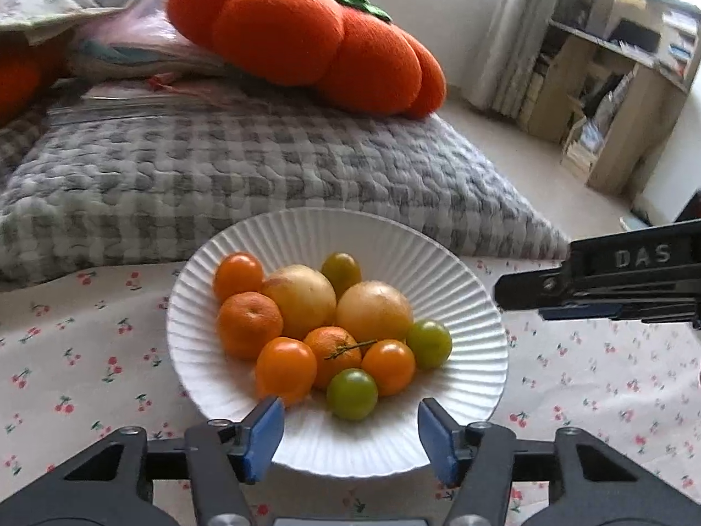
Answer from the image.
(1) Toward which side of the frame must the cherry-print cloth @ (59,363) be moved to get to the round tan fruit @ (303,294)? Say left or right.
Solution: Right
(2) Measured against the white plate @ (443,291), does the cherry-print cloth @ (59,363) sit left or right in the frame?
Solution: Left
(3) With respect to the image's vertical axis, is the green tomato @ (352,393) displaced down or up from the round tan fruit @ (303,294)?
Solution: Down
(4) Would the green tomato @ (352,393) be narrow enough to fit between fingers spread 3 inches apart? Write 1 for yes and 0 for no.
Solution: 1
(5) To put the green tomato @ (352,393) at the white plate @ (443,291), which way in the frame must it move? Answer with up or down.
Solution: Up
(6) Going by the photo, to move the green tomato @ (352,393) to where the cherry-print cloth @ (59,363) is, would you go right or left?
Solution: Left
